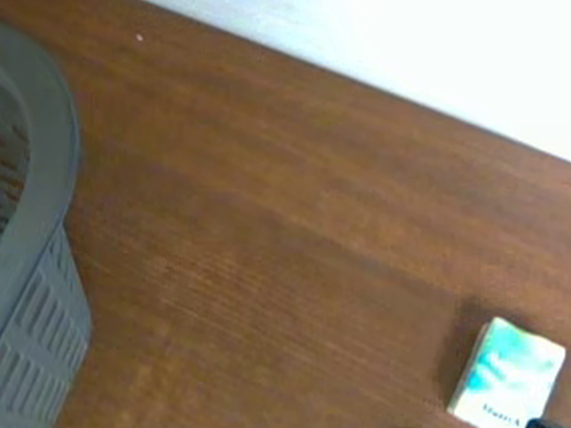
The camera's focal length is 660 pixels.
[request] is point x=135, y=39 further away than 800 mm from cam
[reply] no
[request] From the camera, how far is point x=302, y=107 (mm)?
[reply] 592 mm
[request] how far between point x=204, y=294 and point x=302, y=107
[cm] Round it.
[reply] 19 cm
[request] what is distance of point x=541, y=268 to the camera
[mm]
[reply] 540 mm
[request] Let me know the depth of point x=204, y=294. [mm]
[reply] 516 mm
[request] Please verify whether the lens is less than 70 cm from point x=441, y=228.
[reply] yes
